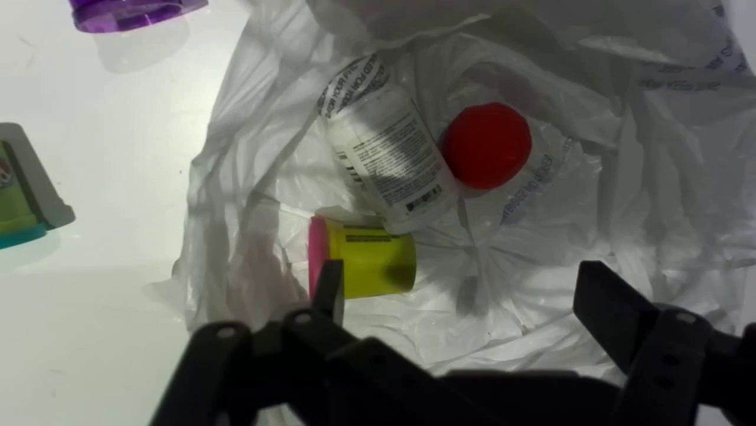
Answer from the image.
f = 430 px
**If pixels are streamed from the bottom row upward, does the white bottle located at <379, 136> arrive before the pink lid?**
No

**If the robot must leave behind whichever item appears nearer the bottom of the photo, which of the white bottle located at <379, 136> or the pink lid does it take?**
The white bottle

